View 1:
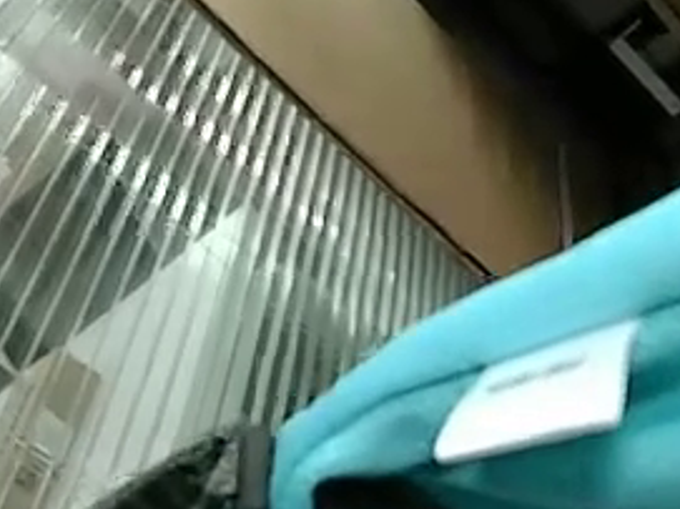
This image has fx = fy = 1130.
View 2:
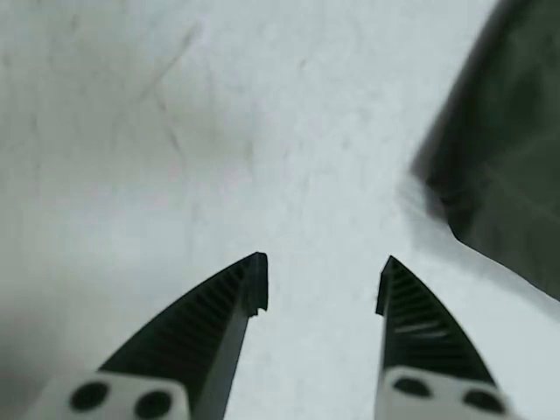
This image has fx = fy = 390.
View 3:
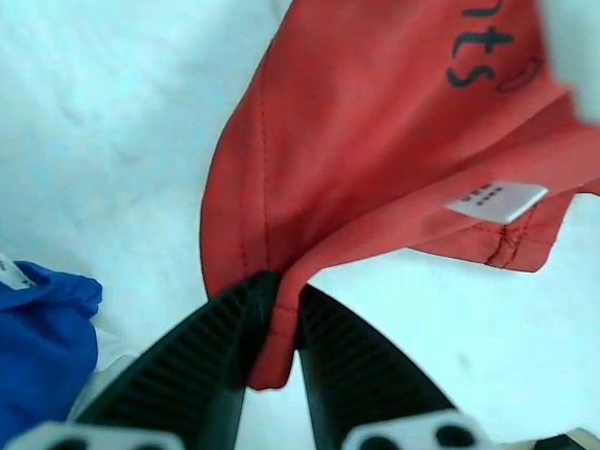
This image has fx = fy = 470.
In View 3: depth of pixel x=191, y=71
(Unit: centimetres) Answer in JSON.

{"result_cm": 17.4}

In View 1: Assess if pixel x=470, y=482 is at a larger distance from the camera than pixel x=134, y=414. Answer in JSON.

{"result": false}

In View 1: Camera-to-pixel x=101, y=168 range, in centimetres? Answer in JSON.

{"result_cm": 120.8}

